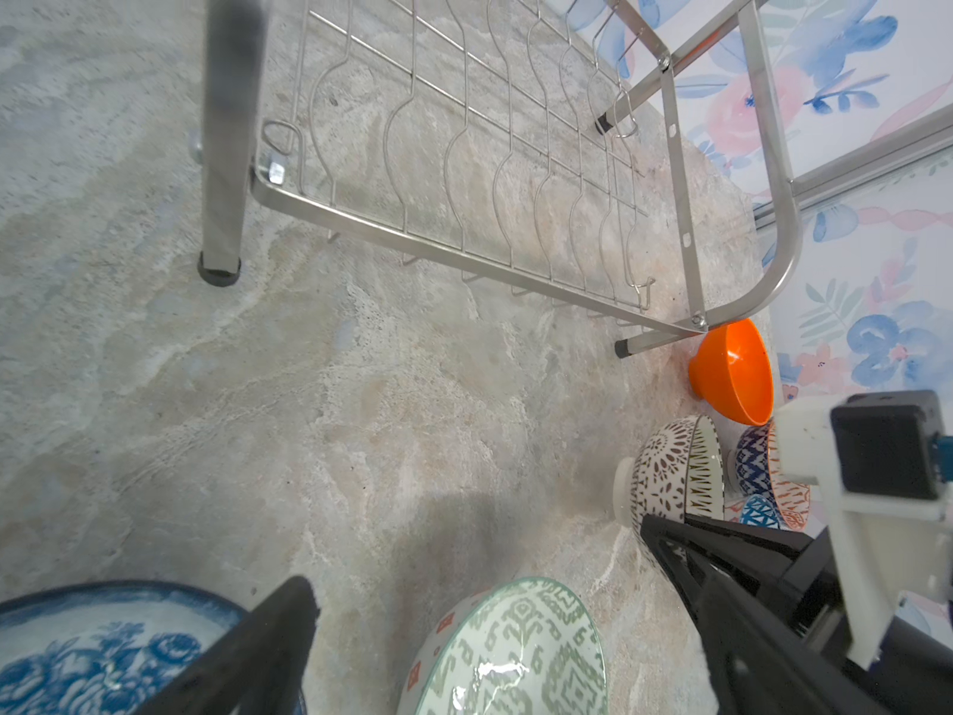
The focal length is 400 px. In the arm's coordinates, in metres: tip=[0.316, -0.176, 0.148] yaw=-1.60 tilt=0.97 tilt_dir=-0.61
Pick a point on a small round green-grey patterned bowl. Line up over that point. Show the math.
Small round green-grey patterned bowl: at (511, 653)
Where the gripper would land: (337, 539)
Offset right in the image ~ 0.077 m
Offset up in the image ~ -0.051 m
Image right, in the arm's axes = (cos(yaw), sin(yaw)) = (cos(-1.60), sin(-1.60)) = (-0.029, -1.000)
Image up, in the arm's axes = (-sin(yaw), cos(yaw)) = (1.000, -0.029)
Move = offset right * image right + offset up * image up = 0.077 * (-0.029, -1.000) + (-0.051) * (1.000, -0.029) = (-0.053, -0.076) m
Goal = tip + move = (0.316, -0.176) + (-0.053, -0.076) = (0.263, -0.252) m
Length of the move = sqrt((-0.053)**2 + (-0.076)**2) = 0.093 m
Lined up before the move (within 0.02 m)? 0.093 >= 0.02, so no
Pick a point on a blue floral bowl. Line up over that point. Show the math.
Blue floral bowl: at (78, 649)
Where the gripper would land: (337, 539)
Offset right in the image ~ -0.082 m
Offset up in the image ~ -0.025 m
Image right, in the arm's axes = (cos(yaw), sin(yaw)) = (cos(-1.60), sin(-1.60)) = (-0.029, -1.000)
Image up, in the arm's axes = (-sin(yaw), cos(yaw)) = (1.000, -0.029)
Move = offset right * image right + offset up * image up = -0.082 * (-0.029, -1.000) + (-0.025) * (1.000, -0.029) = (-0.023, 0.083) m
Goal = tip + move = (0.316, -0.176) + (-0.023, 0.083) = (0.293, -0.093) m
Length of the move = sqrt((-0.023)**2 + 0.083**2) = 0.086 m
Lined up before the move (within 0.02 m)? 0.086 >= 0.02, so no
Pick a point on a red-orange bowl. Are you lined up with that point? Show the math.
Red-orange bowl: at (718, 358)
Where the gripper would land: (337, 539)
Offset right in the image ~ 0.339 m
Offset up in the image ~ 0.140 m
Image right, in the arm's axes = (cos(yaw), sin(yaw)) = (cos(-1.60), sin(-1.60)) = (-0.029, -1.000)
Image up, in the arm's axes = (-sin(yaw), cos(yaw)) = (1.000, -0.029)
Move = offset right * image right + offset up * image up = 0.339 * (-0.029, -1.000) + 0.140 * (1.000, -0.029) = (0.130, -0.343) m
Goal = tip + move = (0.316, -0.176) + (0.130, -0.343) = (0.446, -0.519) m
Length of the move = sqrt(0.130**2 + (-0.343)**2) = 0.367 m
Lined up (within 0.02 m)? 0.367 >= 0.02, so no
